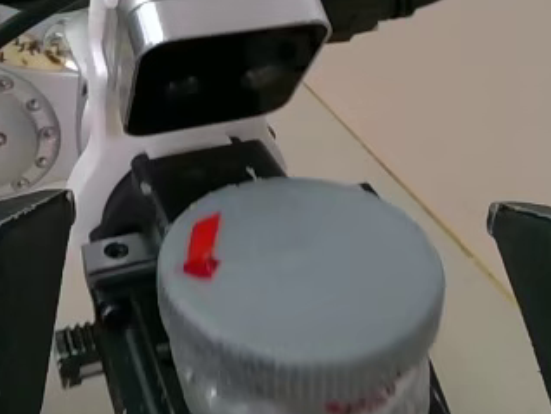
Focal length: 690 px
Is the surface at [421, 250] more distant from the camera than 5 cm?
Yes
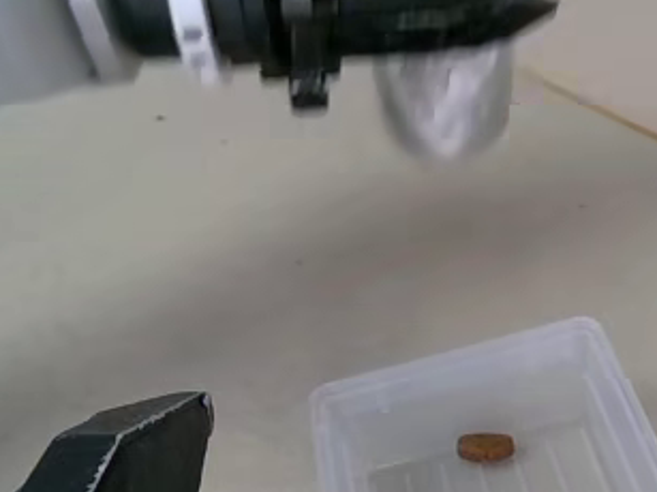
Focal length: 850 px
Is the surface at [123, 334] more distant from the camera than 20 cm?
Yes
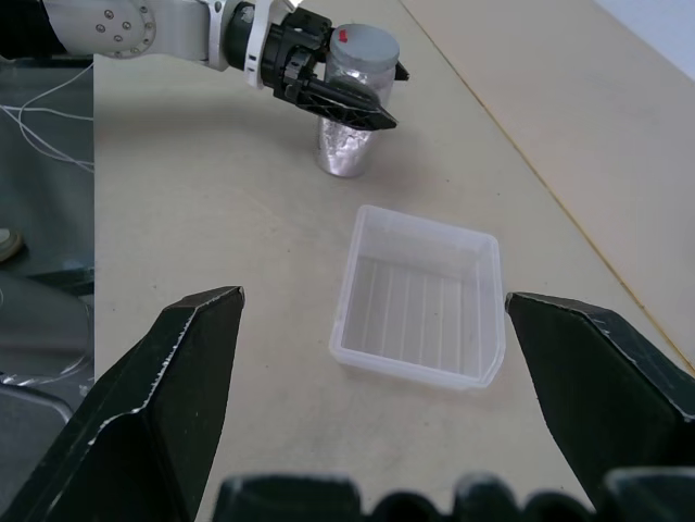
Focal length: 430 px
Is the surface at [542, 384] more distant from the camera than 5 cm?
Yes
